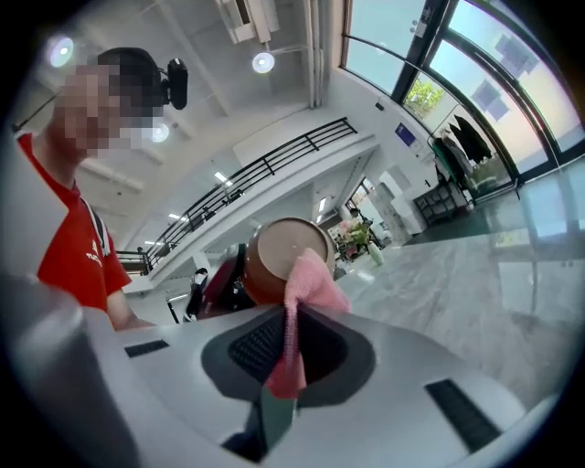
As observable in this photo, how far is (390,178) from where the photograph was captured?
2843 mm

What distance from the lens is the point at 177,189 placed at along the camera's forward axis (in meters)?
4.073

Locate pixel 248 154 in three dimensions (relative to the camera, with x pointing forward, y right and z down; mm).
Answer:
(3535, -1331, -2370)

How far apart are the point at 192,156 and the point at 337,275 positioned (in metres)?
5.594

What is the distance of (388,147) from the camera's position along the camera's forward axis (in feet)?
8.611

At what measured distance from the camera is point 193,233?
2988 mm

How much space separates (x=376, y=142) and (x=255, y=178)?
3.303 meters

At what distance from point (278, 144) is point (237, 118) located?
189.7 cm

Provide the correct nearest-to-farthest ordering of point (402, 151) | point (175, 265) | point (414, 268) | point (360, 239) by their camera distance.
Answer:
1. point (414, 268)
2. point (360, 239)
3. point (402, 151)
4. point (175, 265)

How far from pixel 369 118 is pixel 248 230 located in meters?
4.740

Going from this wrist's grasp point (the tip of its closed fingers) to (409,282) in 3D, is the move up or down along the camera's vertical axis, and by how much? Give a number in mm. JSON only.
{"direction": "down", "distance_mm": 104}

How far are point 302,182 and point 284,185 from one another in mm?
392

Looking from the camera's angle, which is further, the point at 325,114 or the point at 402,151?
the point at 325,114

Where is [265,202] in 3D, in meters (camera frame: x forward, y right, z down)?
(2.974, -0.637, -0.744)

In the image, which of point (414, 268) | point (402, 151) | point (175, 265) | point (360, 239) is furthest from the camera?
point (175, 265)

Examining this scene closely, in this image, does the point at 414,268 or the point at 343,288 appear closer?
the point at 414,268

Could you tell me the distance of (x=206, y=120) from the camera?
3308 mm

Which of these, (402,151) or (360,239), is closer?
(360,239)

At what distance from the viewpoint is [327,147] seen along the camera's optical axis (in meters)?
2.903

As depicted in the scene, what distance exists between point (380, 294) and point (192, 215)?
438.0 centimetres

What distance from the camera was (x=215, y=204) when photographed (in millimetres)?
3443

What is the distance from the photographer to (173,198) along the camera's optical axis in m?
4.296

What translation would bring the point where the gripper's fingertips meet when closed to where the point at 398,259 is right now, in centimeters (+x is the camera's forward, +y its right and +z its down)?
(49.3, 54.0, 6.5)

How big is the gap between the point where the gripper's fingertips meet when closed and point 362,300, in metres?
0.502

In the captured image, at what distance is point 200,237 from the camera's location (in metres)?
3.037

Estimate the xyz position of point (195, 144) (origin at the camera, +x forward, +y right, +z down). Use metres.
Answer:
(3.556, -3.342, -3.077)

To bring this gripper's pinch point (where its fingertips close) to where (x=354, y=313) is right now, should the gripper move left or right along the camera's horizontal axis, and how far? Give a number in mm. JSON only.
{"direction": "right", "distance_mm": 220}
